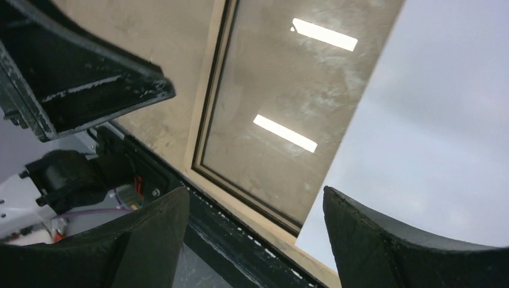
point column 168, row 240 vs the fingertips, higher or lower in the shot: Lower.
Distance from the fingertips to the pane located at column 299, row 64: 7.2 in.
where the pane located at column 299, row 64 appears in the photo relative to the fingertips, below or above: Above.
